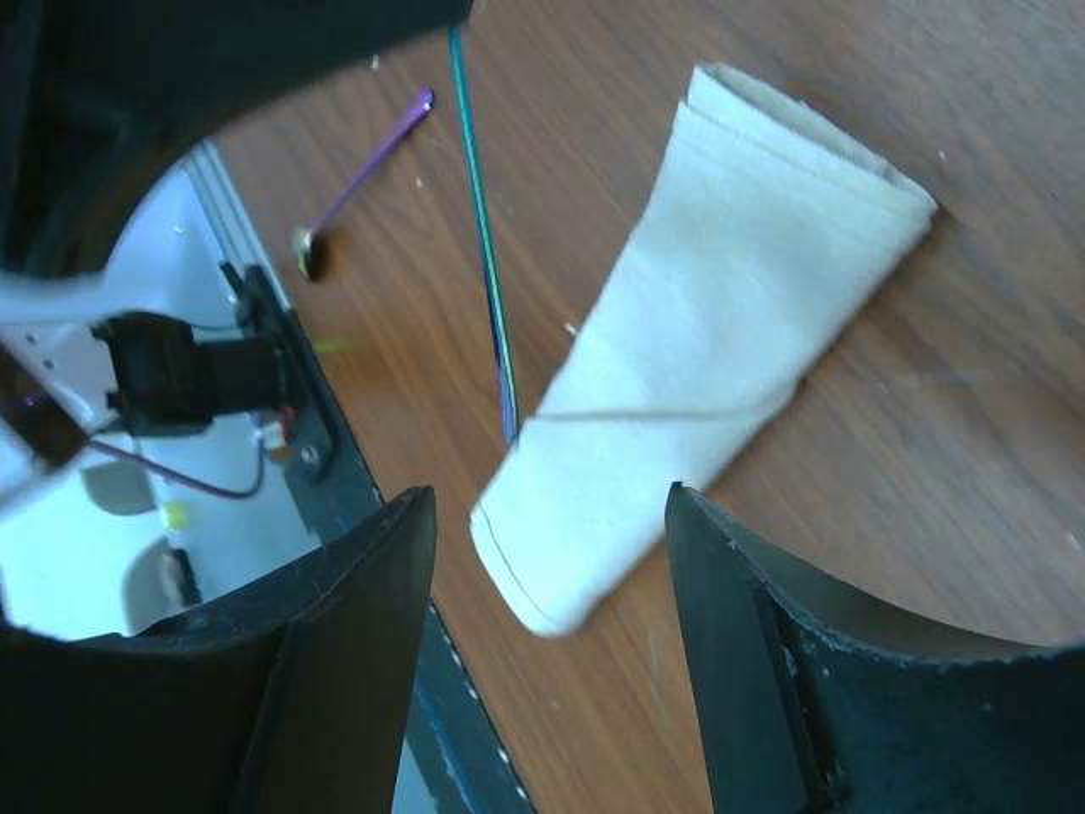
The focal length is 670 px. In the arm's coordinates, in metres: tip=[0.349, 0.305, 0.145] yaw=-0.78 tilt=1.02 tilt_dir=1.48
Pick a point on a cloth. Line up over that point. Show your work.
Cloth: at (773, 224)
Spot straight below the gripper: (815, 427)
Error right in the image ≈ -0.003 m
Error up in the image ≈ 0.069 m
Image right, in the arm's axes = (cos(yaw), sin(yaw)) = (cos(-0.78), sin(-0.78)) = (0.711, -0.703)
Image up, in the arm's axes = (-sin(yaw), cos(yaw)) = (0.703, 0.711)
Move = error right × image right + error up × image up = -0.003 × (0.711, -0.703) + 0.069 × (0.703, 0.711) = (0.046, 0.051) m
Target = tip + move = (0.349, 0.305) + (0.046, 0.051) = (0.395, 0.356) m
Length of the move = √(0.046² + 0.051²) = 0.069 m
Lined up already (within 0.02 m)? 0.069 ≥ 0.02, so no
